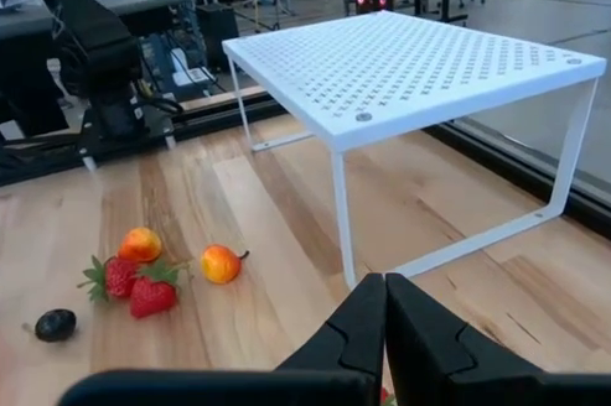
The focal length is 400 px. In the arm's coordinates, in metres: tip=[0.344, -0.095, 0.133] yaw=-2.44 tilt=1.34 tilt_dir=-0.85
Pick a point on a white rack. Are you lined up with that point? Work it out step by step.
White rack: pixel (407, 64)
Where the gripper would land if lowered straight down: below the image
Error right in the image ≈ 0.036 m
Error up in the image ≈ 0.256 m
Image right, in the arm's axes = (cos(yaw), sin(yaw)) = (cos(-2.44), sin(-2.44)) = (-0.764, -0.645)
Image up, in the arm's axes = (-sin(yaw), cos(yaw)) = (0.645, -0.764)
Move = error right × image right + error up × image up = 0.036 × (-0.764, -0.645) + 0.256 × (0.645, -0.764) = (0.138, -0.219) m
Goal = tip + move = (0.344, -0.095) + (0.138, -0.219) = (0.482, -0.314) m
Distance to move = √(0.138² + (-0.219)²) = 0.259 m
Lined up (within 0.02 m)? 0.259 ≥ 0.02, so no
